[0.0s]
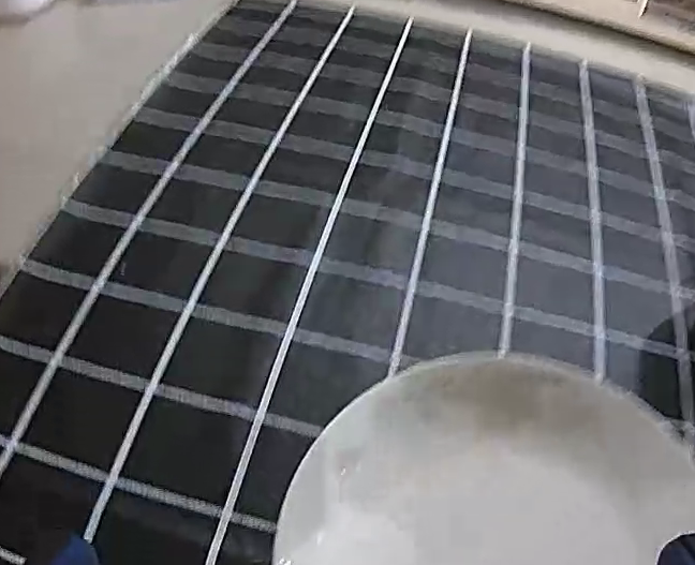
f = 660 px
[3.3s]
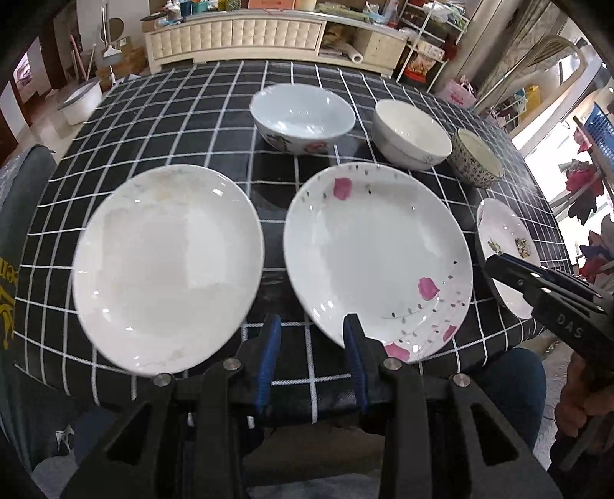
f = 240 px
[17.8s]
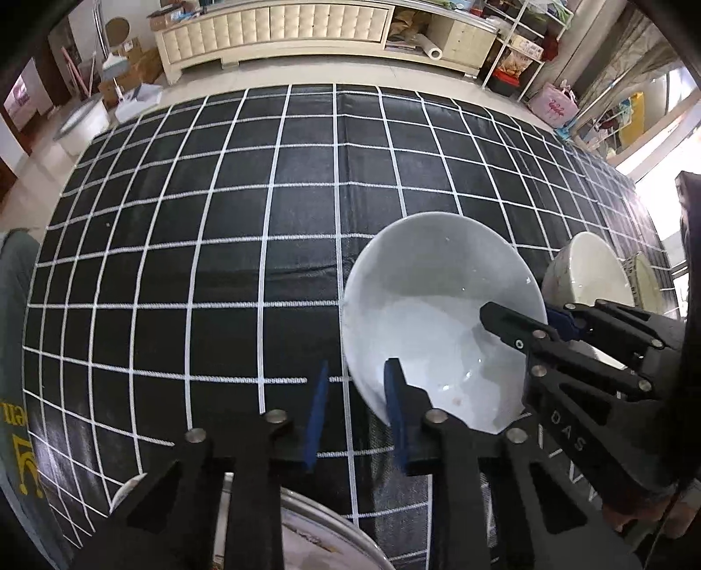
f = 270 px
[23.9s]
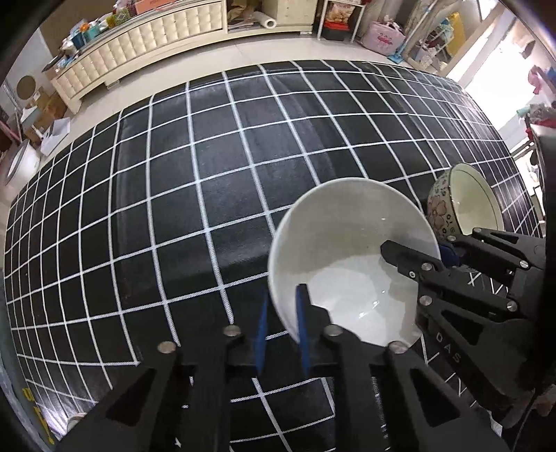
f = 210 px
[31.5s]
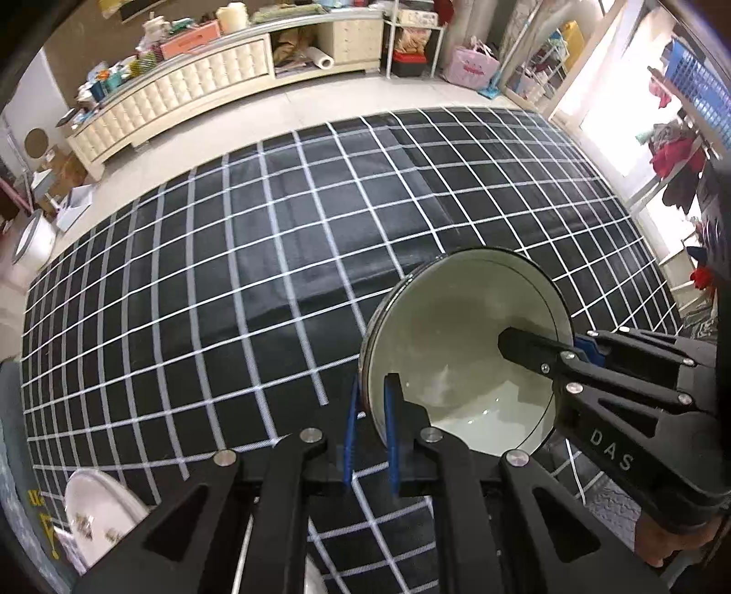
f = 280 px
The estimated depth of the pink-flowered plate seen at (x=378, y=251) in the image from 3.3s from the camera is 213 mm.
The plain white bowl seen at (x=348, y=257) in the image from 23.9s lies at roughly 151 mm from the camera.
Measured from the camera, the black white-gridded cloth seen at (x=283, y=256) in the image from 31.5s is 254 mm away.
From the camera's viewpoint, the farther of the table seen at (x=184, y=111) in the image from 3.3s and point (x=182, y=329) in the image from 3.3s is the table seen at (x=184, y=111) in the image from 3.3s.
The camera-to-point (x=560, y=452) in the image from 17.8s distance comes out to 149 mm.
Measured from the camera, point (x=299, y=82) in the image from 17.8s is 859 mm away.
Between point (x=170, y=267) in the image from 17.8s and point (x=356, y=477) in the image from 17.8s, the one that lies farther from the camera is point (x=170, y=267) in the image from 17.8s.
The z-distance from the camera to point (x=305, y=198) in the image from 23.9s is 112 mm.
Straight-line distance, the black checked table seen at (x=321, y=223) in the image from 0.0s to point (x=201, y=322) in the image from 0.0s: 88 mm.
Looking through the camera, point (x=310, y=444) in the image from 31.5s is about 69 mm away.
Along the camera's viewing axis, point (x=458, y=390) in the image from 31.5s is 130 mm out.
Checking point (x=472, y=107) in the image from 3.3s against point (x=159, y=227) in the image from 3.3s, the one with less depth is point (x=159, y=227) in the image from 3.3s.
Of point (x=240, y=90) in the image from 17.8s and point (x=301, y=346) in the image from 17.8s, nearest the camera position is point (x=301, y=346) in the image from 17.8s.
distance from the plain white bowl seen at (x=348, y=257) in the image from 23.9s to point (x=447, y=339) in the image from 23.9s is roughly 96 mm
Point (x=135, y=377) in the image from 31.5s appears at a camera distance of 200 mm.
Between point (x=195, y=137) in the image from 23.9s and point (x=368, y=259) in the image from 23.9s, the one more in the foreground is point (x=368, y=259) in the image from 23.9s.
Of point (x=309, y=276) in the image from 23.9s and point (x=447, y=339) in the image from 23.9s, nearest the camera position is point (x=447, y=339) in the image from 23.9s.
